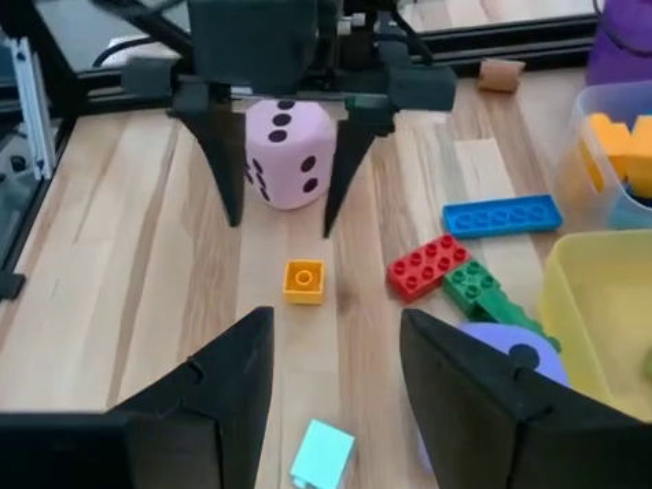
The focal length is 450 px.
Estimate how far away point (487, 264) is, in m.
0.384
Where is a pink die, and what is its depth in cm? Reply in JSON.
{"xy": [291, 129], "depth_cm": 39.3}
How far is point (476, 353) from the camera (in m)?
0.079
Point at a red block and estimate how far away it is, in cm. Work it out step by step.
Location: (416, 272)
Opposite edges: (394, 288), (460, 246)
Apparent size = √((460 − 394)² + (288 − 246)²) = 78 px
Real size ≈ 6.5 cm
Distance from the camera = focal length × real size ÷ apparent size = 450 × 6.5 ÷ 78 = 37.5 cm
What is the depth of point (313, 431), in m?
0.309
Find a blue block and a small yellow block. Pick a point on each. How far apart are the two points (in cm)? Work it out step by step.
Blue block: pixel (498, 217), depth ≈ 40.2 cm
Small yellow block: pixel (304, 272), depth ≈ 37.7 cm
Difference across the image ≈ 18.3 cm
Depth difference = 40.2 − 37.7 = 2.5 cm
Straight-line distance = √(difference across the image² + depth difference²) = √(18.3² + 2.5²) = 18.5 cm
